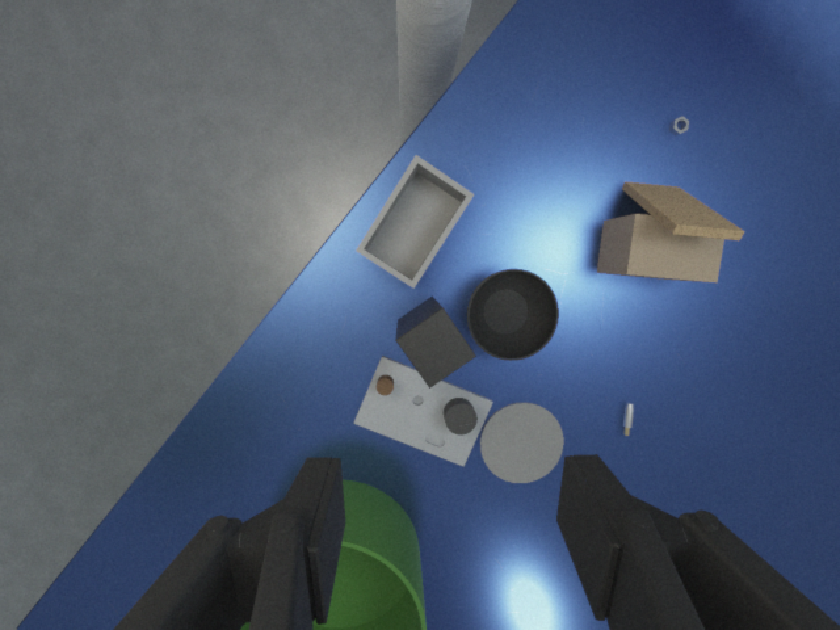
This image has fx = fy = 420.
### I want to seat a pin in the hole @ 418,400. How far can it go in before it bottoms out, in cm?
approximately 0.6 cm

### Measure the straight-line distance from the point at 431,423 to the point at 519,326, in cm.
approximately 15.2 cm

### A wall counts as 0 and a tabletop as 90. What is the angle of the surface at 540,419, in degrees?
approximately 90 deg

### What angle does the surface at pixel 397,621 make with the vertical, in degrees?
approximately 2 deg

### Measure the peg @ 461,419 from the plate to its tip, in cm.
approximately 2.2 cm

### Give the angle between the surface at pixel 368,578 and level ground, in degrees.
approximately 0 deg

